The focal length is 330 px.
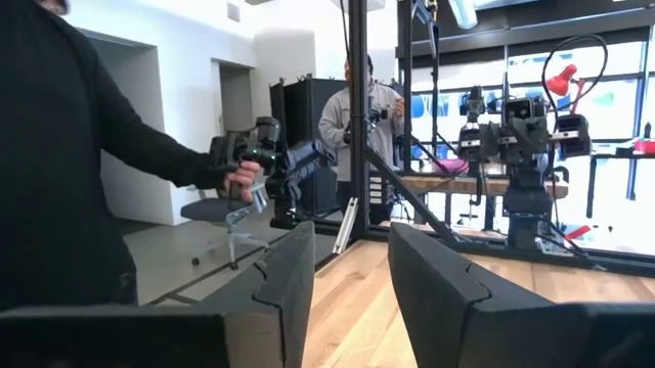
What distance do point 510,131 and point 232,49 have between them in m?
4.55

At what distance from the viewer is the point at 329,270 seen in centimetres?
66.3

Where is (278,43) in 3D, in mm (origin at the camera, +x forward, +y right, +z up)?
(4447, -619, 1855)

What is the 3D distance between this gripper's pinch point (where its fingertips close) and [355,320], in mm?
421

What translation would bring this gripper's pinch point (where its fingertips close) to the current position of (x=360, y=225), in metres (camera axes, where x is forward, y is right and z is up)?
(0.727, 0.078, -0.089)

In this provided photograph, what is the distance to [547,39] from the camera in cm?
406.5

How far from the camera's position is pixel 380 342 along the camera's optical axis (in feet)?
1.41

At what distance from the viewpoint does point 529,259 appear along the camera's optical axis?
67.1 centimetres

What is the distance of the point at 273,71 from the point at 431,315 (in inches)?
186.48

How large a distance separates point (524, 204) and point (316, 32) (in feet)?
13.54

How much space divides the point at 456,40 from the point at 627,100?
2.02m

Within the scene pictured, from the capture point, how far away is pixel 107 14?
10.489 ft

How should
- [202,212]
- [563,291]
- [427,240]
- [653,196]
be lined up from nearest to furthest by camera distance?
[427,240]
[563,291]
[202,212]
[653,196]

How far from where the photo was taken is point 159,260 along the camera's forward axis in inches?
116.09

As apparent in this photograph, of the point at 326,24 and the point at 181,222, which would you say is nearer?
the point at 181,222

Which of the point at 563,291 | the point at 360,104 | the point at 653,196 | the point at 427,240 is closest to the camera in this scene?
the point at 427,240

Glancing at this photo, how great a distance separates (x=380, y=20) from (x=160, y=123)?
2746 mm

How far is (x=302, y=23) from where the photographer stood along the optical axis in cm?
431.0

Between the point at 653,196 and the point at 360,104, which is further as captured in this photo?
the point at 653,196

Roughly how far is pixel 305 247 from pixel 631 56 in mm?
4981

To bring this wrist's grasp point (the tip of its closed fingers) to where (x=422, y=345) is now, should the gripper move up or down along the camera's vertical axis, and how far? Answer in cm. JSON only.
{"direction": "down", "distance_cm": 2.1}

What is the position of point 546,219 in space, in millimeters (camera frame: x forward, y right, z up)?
(659, 439, -74)

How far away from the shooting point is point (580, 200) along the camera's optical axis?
3.46 m

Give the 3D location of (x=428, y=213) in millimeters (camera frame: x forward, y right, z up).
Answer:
(759, 234, -70)

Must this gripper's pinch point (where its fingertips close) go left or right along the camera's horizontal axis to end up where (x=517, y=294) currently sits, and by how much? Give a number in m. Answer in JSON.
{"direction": "right", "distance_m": 0.026}

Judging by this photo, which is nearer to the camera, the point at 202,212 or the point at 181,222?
the point at 202,212

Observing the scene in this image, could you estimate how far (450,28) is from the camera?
4473 mm
